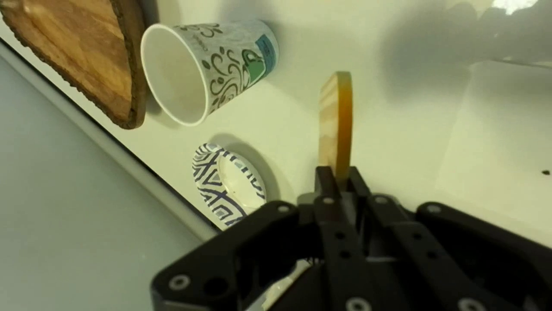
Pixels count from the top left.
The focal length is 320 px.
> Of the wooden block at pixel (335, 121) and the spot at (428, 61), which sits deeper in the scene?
the spot at (428, 61)
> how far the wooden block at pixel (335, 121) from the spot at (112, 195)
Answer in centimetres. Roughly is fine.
71 cm
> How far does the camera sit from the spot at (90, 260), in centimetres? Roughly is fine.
63 cm
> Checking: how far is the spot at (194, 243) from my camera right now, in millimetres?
687 mm
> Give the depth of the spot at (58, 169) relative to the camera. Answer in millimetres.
744 mm
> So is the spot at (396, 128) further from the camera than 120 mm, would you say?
yes
